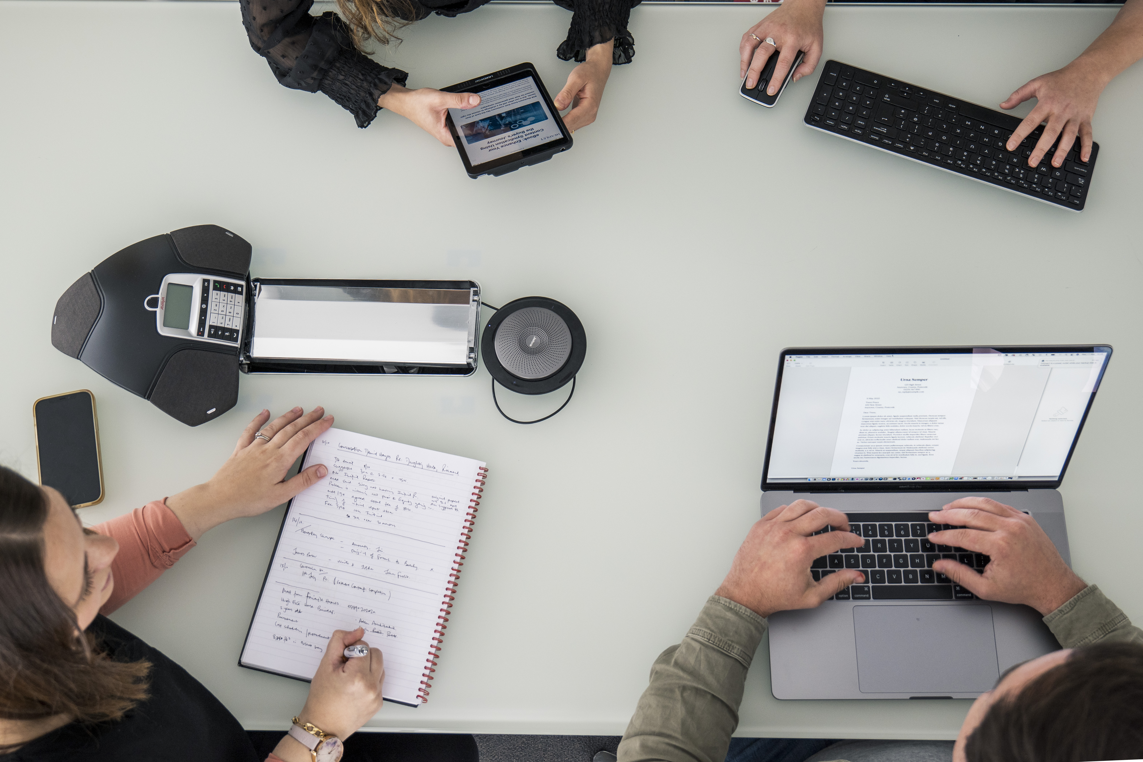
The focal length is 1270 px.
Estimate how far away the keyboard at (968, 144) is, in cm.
168.2
